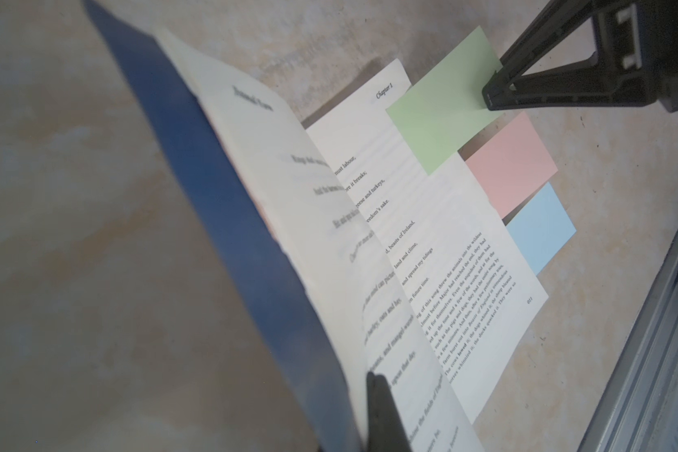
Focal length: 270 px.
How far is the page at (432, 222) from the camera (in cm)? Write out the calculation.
Actual size ≈ 21.0 cm
Opposite edges: (357, 90), (509, 358)
Size in pixels = √((509 − 357)² + (358 − 90)²) = 308 px
Depth = focal length × actual size / size in pixels = 270 × 21.0 / 308 = 18.4 cm
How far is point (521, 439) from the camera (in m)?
0.20
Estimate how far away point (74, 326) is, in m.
0.12
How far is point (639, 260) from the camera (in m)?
0.29
